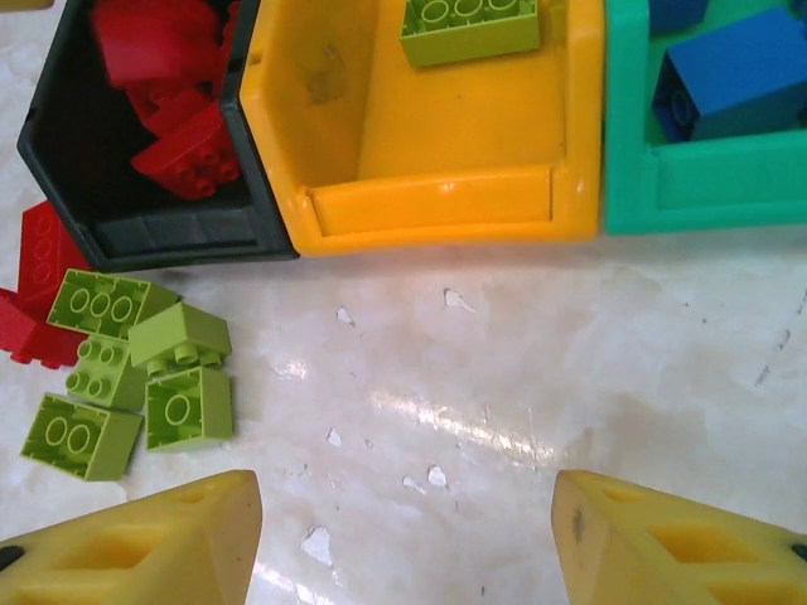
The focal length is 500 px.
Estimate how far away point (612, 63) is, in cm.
14.3
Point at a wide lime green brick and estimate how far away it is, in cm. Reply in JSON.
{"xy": [82, 440], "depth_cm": 23.9}
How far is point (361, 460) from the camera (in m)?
0.206
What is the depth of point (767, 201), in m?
0.152
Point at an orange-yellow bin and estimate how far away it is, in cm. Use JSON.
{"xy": [385, 154], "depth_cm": 24.5}
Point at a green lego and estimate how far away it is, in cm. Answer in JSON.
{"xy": [189, 403], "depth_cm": 21.5}
